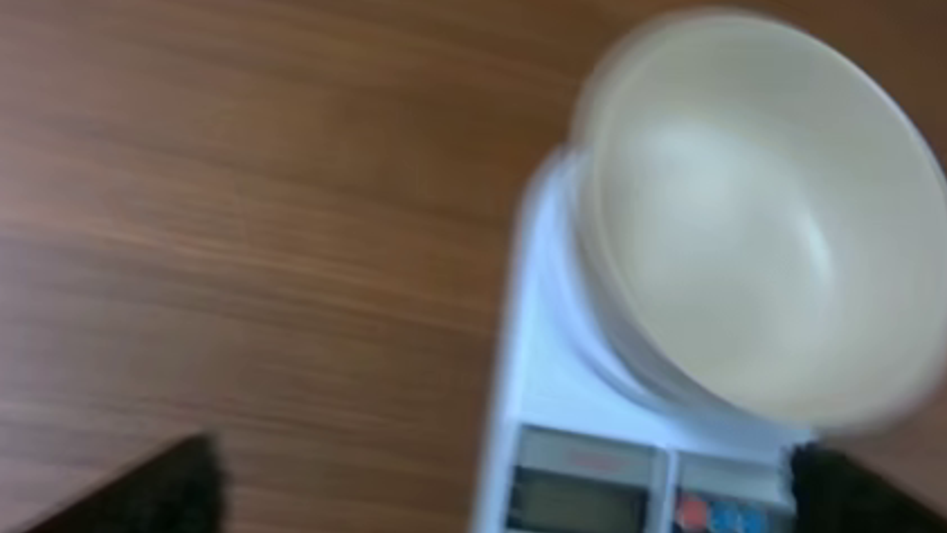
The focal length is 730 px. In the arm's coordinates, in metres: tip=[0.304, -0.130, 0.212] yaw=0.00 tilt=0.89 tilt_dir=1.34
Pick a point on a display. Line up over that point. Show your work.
Display: at (563, 504)
Going straight down, the gripper lands at: (369, 517)
Gap right in the picture ≈ 0.077 m
Gap up in the picture ≈ 0.005 m
Picture right, in the arm's axes = (cos(yaw), sin(yaw)) = (cos(0.00), sin(0.00)) = (1.000, 0.000)
Picture up, in the arm's axes = (-sin(yaw), cos(yaw)) = (0.000, 1.000)
Move = gap right × picture right + gap up × picture up = 0.077 × (1.000, 0.000) + 0.005 × (0.000, 1.000) = (0.077, 0.005) m
New position = tip + move = (0.304, -0.130) + (0.077, 0.005) = (0.381, -0.125) m
Distance to move = √(0.077² + 0.005²) = 0.077 m
Lined up to begin with (within 0.02 m)? 0.077 ≥ 0.02, so no
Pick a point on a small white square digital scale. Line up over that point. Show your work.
Small white square digital scale: at (635, 507)
Going straight down, the gripper lands at: (369, 517)
Gap right in the picture ≈ 0.109 m
Gap up in the picture ≈ 0.005 m
Picture right, in the arm's axes = (cos(yaw), sin(yaw)) = (cos(0.00), sin(0.00)) = (1.000, 0.000)
Picture up, in the arm's axes = (-sin(yaw), cos(yaw)) = (0.000, 1.000)
Move = gap right × picture right + gap up × picture up = 0.109 × (1.000, 0.000) + 0.005 × (0.000, 1.000) = (0.109, 0.005) m
New position = tip + move = (0.304, -0.130) + (0.109, 0.005) = (0.413, -0.125) m
Distance to move = √(0.109² + 0.005²) = 0.109 m
Lined up to begin with (within 0.02 m)? 0.109 ≥ 0.02, so no
